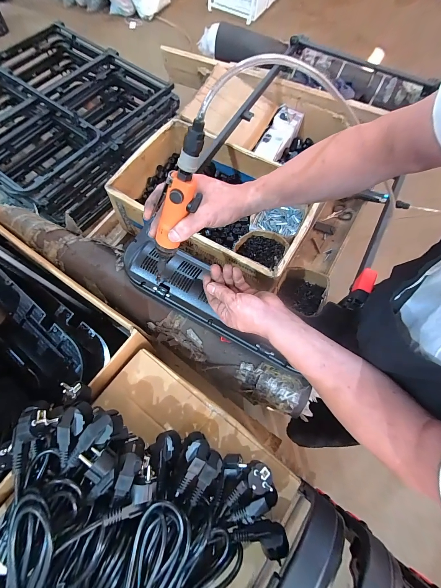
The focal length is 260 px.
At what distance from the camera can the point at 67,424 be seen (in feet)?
1.018

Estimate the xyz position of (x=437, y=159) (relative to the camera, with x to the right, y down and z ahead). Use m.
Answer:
(0.291, -0.180, 0.368)

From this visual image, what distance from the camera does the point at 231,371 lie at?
0.533 metres

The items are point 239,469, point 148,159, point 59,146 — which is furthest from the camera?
point 59,146

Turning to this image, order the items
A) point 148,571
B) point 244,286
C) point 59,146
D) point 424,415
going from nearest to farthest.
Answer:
point 148,571, point 424,415, point 244,286, point 59,146

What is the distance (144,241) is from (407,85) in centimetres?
98.2

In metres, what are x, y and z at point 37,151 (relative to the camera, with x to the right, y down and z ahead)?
(-1.088, -0.839, 1.503)

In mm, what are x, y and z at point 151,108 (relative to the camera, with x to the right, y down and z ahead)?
(-383, -1020, 1430)

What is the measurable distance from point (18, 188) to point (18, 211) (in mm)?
699

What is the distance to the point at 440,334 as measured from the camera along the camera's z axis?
0.297 m

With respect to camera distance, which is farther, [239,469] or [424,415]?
[239,469]

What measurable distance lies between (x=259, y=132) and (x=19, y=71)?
1781mm

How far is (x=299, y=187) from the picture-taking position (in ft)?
1.321

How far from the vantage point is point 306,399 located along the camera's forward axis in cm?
51.8

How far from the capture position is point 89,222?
4.663ft

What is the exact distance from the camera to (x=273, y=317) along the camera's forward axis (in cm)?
41.1

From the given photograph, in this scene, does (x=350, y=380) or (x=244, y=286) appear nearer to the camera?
(x=350, y=380)

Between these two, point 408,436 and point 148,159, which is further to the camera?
point 148,159

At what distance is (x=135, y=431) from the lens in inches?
16.68

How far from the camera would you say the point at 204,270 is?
541 millimetres

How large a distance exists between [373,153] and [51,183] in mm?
1369

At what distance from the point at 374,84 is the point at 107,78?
1525 mm

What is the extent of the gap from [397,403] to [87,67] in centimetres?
223.9
